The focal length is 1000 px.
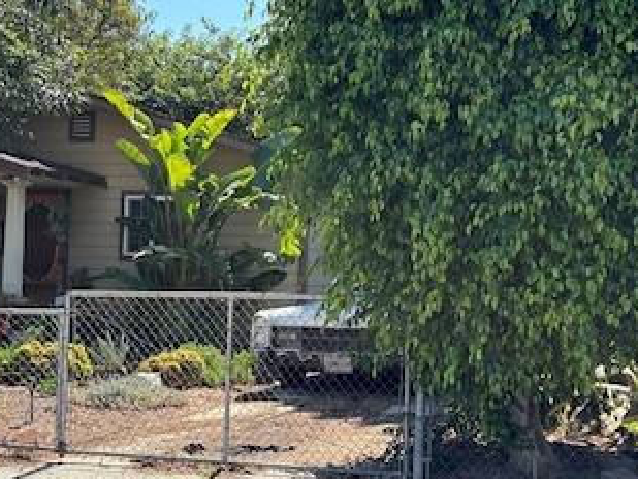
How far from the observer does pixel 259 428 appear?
989cm

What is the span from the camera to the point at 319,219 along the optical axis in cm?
693

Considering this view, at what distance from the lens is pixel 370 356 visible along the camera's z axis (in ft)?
26.4

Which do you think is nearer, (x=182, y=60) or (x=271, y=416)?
(x=271, y=416)

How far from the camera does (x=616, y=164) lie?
613 cm

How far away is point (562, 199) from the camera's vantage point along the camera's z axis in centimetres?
618

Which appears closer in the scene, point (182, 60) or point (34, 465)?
point (34, 465)

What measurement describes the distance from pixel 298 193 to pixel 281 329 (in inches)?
178

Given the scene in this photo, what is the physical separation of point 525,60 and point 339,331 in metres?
5.11

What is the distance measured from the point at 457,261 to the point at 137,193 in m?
12.0

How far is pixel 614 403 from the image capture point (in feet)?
26.8

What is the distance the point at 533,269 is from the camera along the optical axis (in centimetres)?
630

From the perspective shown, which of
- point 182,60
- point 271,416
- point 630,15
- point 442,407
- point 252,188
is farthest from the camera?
point 182,60

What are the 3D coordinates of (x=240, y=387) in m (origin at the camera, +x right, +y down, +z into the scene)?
(-0.96, 1.82, 12.50)

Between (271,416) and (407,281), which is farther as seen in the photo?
(271,416)

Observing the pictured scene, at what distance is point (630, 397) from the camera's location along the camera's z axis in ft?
26.2

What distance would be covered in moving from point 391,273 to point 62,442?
3658 mm

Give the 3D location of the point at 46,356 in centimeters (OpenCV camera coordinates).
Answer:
(-327, 140, 1231)

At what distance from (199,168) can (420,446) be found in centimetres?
930

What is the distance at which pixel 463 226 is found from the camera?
6.51m

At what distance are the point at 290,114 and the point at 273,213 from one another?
101 centimetres

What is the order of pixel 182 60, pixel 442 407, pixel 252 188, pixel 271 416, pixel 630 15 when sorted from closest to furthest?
pixel 630 15 < pixel 442 407 < pixel 271 416 < pixel 252 188 < pixel 182 60

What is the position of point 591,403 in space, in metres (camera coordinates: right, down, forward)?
(2.37, 1.42, 8.65)
